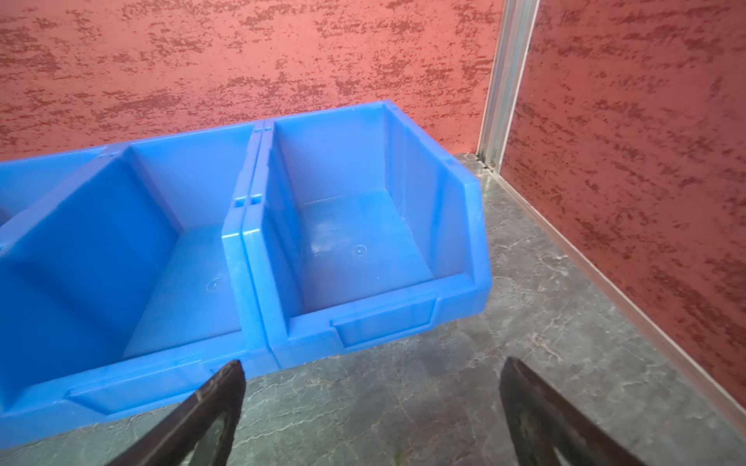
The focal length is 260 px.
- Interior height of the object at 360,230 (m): 0.110 m
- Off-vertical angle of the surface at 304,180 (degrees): 1°
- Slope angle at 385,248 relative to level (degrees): 0°
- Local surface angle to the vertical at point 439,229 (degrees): 1°
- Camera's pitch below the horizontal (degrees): 41°
